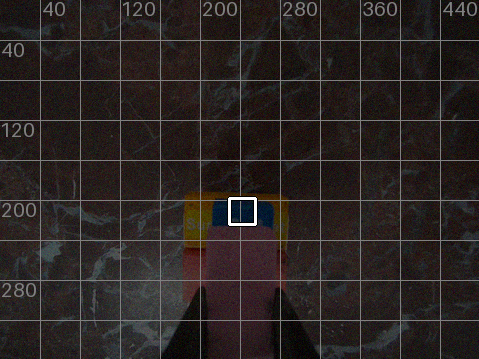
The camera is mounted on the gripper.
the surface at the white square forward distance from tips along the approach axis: 0.8 in
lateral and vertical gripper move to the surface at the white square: right: 0.1 in and up: 1.2 in
